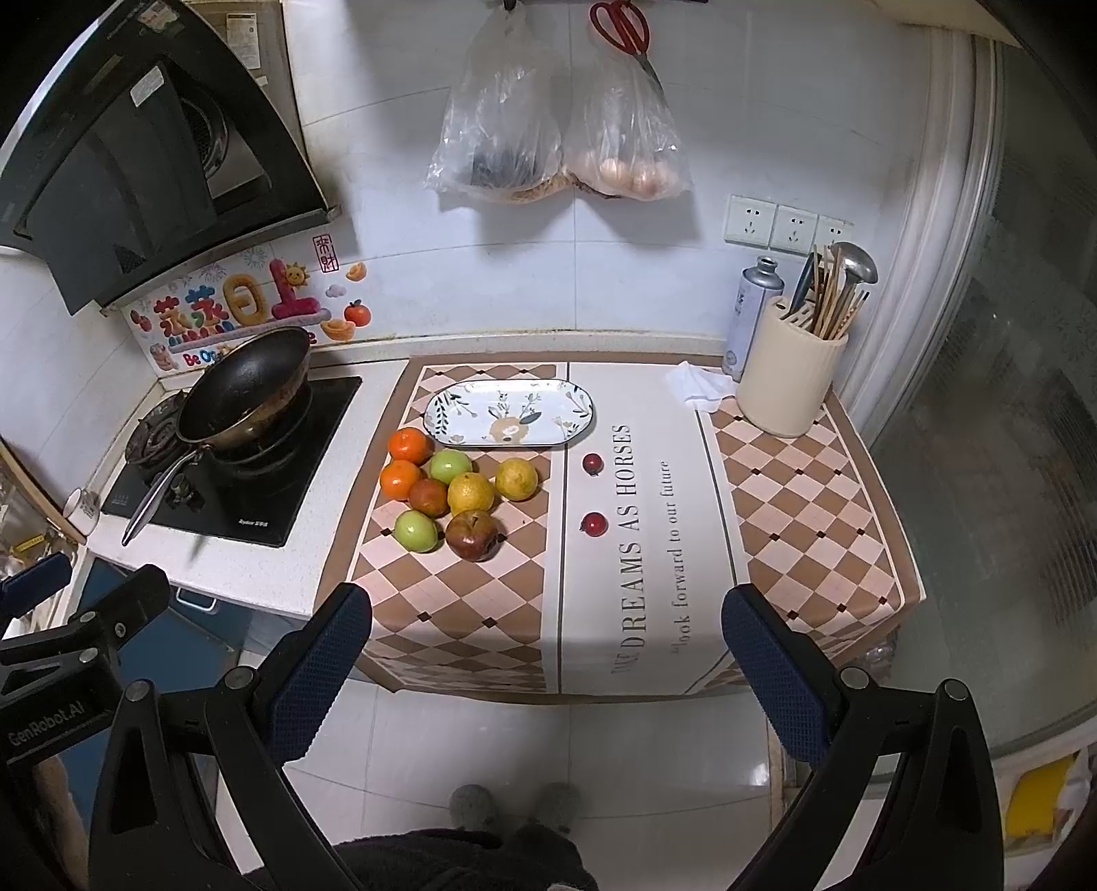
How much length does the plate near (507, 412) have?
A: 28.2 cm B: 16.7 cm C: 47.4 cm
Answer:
A
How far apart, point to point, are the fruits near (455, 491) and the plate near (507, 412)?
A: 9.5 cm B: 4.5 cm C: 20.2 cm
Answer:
C
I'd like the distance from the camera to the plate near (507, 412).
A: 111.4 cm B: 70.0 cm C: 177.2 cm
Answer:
B
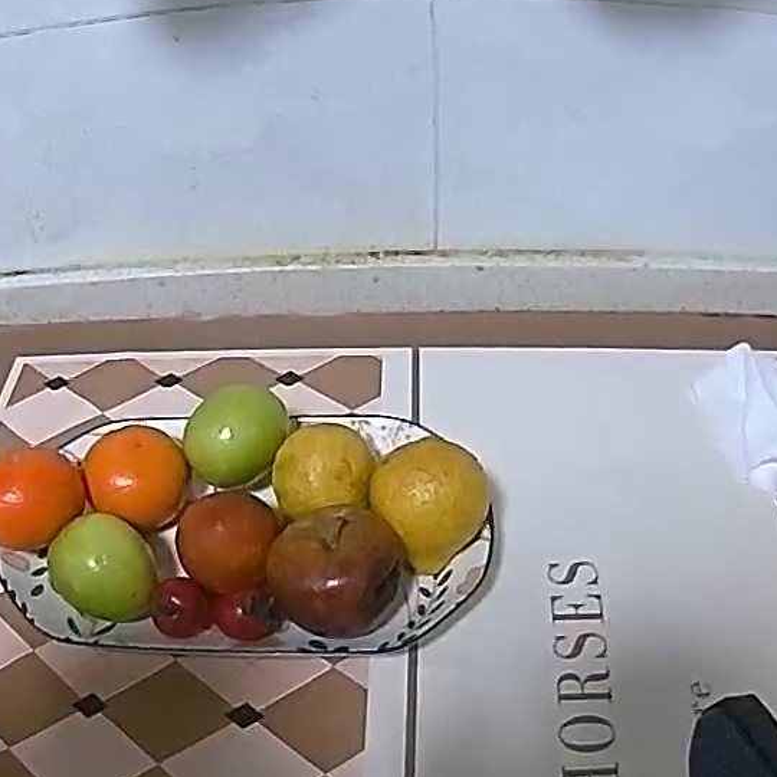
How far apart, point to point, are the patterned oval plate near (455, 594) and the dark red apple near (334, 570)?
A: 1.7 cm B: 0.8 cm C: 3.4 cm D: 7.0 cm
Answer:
D
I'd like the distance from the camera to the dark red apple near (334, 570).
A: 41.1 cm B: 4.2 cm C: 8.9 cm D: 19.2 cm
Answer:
A
